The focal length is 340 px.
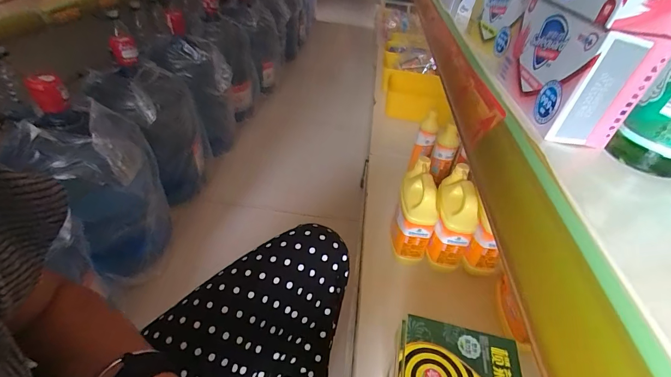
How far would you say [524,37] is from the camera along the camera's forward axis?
0.238 meters

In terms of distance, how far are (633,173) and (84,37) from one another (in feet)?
4.233

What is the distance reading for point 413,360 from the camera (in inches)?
15.68

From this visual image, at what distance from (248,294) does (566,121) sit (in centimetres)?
36.9

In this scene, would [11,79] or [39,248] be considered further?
[11,79]

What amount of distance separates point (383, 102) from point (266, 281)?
1.219 metres

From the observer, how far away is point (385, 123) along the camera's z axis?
4.689ft

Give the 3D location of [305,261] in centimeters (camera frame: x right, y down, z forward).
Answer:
(-3.9, 9.5, 43.7)

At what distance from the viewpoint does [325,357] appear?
1.417ft

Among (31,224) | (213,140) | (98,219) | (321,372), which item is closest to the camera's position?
(31,224)

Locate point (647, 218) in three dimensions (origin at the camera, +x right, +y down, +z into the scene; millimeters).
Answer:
(184, 18, 199)

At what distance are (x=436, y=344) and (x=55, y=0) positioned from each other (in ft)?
4.334

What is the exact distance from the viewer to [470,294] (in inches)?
29.84

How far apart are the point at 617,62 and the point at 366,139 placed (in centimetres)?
142.7

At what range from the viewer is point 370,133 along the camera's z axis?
158.7 centimetres

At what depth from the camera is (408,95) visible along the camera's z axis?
138.4 cm

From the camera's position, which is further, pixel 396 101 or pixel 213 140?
pixel 396 101

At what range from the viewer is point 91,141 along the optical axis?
690mm

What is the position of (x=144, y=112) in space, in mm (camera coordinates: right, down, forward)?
(-499, -199, 879)

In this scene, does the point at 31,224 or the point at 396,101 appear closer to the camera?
the point at 31,224

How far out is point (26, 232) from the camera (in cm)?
25.1

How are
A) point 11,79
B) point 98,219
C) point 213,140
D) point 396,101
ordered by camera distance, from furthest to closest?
point 396,101 → point 213,140 → point 11,79 → point 98,219

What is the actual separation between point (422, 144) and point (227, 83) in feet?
2.303
